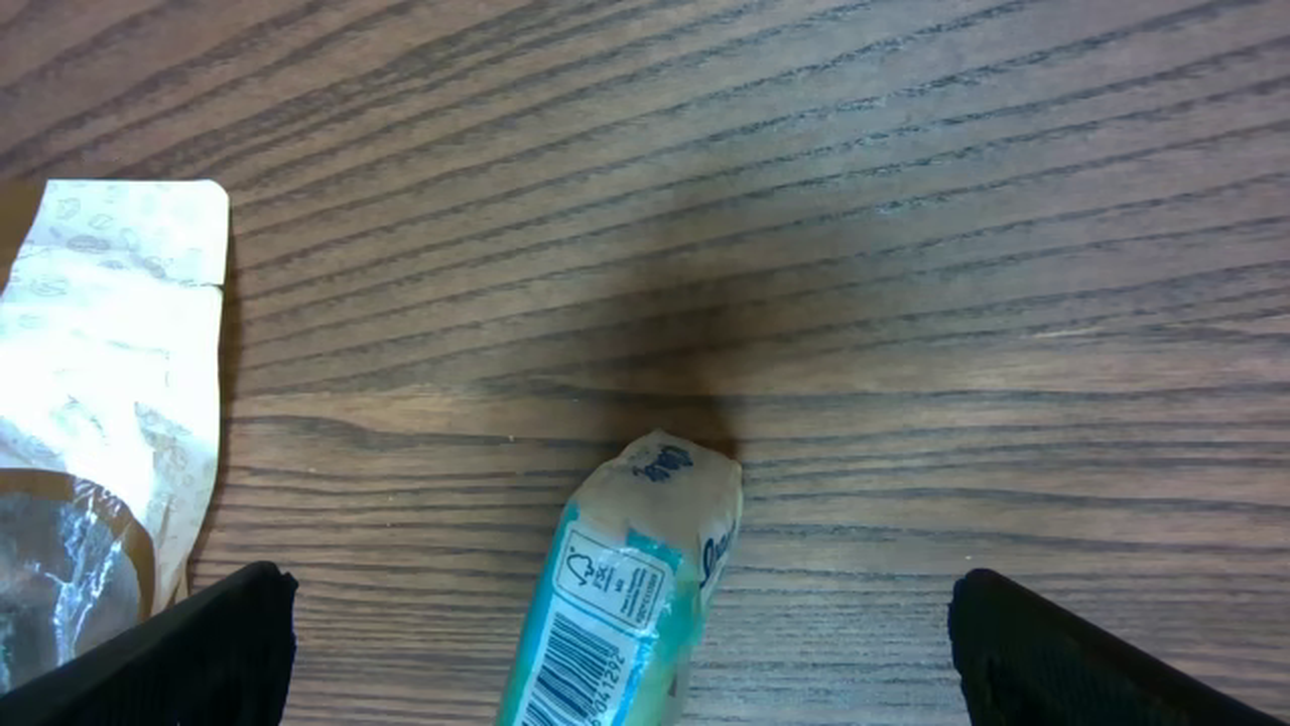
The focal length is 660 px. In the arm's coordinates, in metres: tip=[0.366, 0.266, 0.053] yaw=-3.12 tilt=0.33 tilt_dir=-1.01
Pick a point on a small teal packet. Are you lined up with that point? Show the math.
Small teal packet: at (648, 533)
Going straight down, the gripper lands at: (644, 583)
Error right in the image ≈ 0.000 m
Error up in the image ≈ 0.007 m
Image right, in the arm's axes = (cos(yaw), sin(yaw)) = (cos(-3.12), sin(-3.12)) = (-1.000, -0.022)
Image up, in the arm's axes = (-sin(yaw), cos(yaw)) = (0.022, -1.000)
Move = error right × image right + error up × image up = 0.000 × (-1.000, -0.022) + 0.007 × (0.022, -1.000) = (0.000, -0.007) m
Goal = tip + move = (0.366, 0.266) + (0.000, -0.007) = (0.366, 0.259) m
Distance to move = √(0.000² + (-0.007)²) = 0.007 m
Lined up (within 0.02 m)? 0.007 < 0.02, so yes
